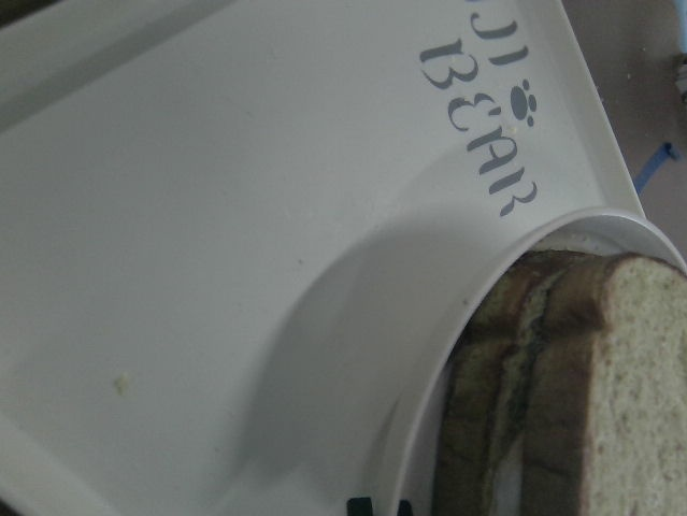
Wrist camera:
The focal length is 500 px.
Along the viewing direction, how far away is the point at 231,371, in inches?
5.7 in
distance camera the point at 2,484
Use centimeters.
11.0 cm
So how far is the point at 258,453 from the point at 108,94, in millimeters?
108 mm
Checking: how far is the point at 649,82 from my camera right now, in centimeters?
30.1 cm
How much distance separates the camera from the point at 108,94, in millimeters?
130 mm
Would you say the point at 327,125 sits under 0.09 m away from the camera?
No
